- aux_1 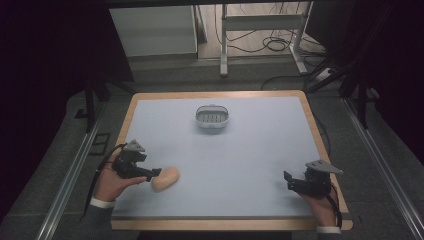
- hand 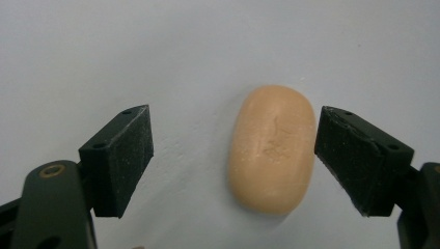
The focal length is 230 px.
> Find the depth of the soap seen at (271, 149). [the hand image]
14.9 cm.
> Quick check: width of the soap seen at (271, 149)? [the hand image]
5.7 cm.
